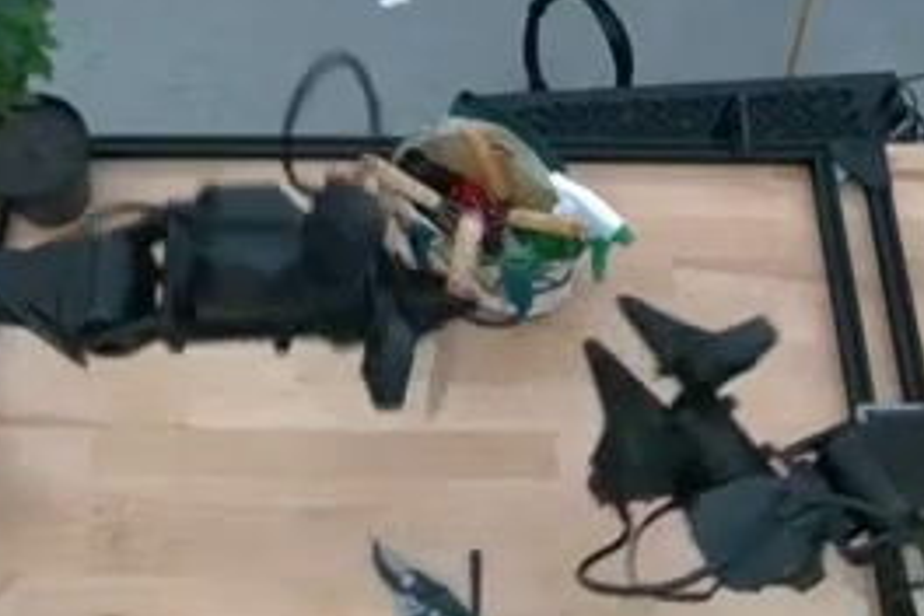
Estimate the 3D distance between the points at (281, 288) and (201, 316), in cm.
5.5
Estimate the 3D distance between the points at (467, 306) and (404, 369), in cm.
10.9
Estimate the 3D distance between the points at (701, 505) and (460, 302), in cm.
20.9
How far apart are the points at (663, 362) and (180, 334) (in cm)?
31.3
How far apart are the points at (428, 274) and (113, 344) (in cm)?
22.4
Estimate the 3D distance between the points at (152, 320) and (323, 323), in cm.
11.8
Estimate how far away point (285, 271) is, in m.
0.73
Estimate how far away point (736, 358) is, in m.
0.68
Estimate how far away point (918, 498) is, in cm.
66.6
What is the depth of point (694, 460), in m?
0.70
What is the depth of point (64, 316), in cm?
67.9
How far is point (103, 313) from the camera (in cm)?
68.3
